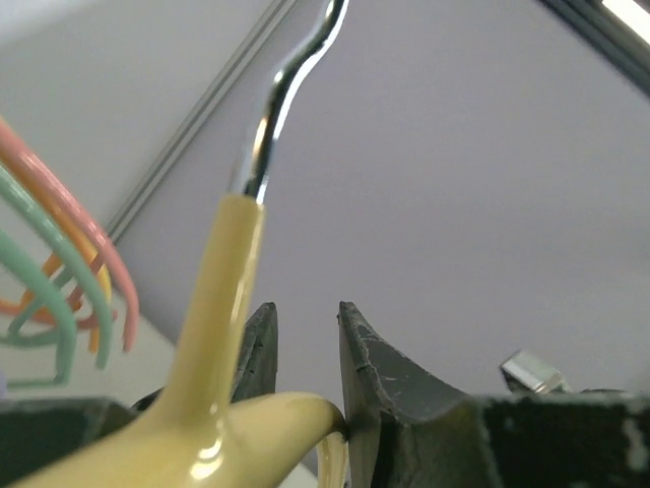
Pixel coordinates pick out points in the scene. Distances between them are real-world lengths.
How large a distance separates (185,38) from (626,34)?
0.686 metres

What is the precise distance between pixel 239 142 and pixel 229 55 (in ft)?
0.533

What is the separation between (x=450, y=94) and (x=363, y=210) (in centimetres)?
26.2

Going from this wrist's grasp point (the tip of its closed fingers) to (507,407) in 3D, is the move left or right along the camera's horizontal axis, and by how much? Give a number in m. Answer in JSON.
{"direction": "right", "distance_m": 0.017}

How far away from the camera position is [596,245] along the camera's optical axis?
76.9 centimetres

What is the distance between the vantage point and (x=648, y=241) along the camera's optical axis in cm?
75.3

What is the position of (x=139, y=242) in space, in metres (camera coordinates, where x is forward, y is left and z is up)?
(0.945, 0.405, 0.003)

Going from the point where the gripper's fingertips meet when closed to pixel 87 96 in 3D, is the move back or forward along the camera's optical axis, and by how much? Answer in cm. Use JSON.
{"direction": "forward", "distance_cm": 44.3}

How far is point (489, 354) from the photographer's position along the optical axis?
2.738 ft

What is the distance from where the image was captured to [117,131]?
70.5 centimetres

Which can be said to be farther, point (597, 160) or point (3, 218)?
point (597, 160)

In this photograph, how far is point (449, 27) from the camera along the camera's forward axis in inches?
30.10

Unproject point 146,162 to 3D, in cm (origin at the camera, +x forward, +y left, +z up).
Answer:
(85.7, 35.3, 16.2)

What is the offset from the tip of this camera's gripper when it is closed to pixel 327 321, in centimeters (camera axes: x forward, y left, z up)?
(-3.9, -0.4, -0.1)

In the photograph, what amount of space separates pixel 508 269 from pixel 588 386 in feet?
0.868

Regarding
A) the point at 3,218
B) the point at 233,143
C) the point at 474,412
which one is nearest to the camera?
the point at 474,412

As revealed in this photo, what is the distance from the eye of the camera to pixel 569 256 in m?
0.780

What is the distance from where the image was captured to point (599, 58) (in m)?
0.726

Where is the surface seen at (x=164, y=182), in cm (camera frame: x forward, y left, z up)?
(91.3, 33.9, 13.0)

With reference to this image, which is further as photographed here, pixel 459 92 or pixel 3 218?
pixel 459 92

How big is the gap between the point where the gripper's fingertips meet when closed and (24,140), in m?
0.580

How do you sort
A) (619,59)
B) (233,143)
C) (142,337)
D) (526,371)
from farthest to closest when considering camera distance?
1. (233,143)
2. (142,337)
3. (619,59)
4. (526,371)

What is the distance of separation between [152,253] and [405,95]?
0.617m

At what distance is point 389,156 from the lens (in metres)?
0.821

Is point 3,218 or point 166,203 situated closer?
point 3,218

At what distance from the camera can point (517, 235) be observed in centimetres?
79.2

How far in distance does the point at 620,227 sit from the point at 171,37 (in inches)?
31.52
